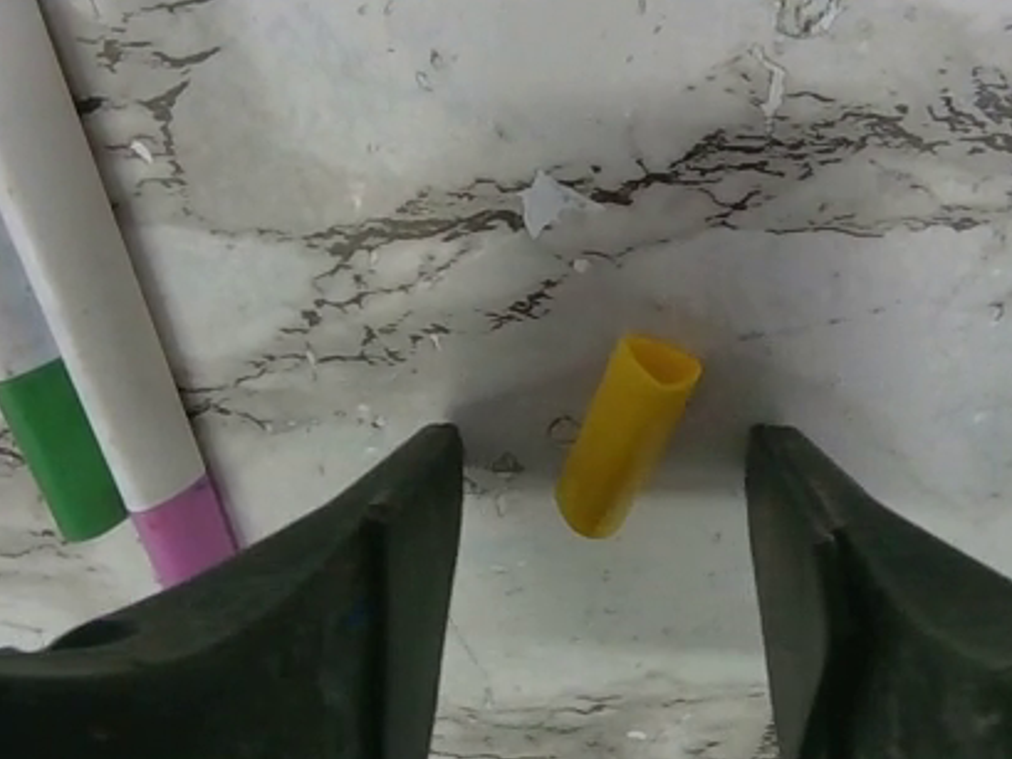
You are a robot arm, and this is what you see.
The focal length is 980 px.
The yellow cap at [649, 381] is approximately 1.2 cm in width.
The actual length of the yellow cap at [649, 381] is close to 3.2 cm.
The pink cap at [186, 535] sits 15.3 cm from the camera.
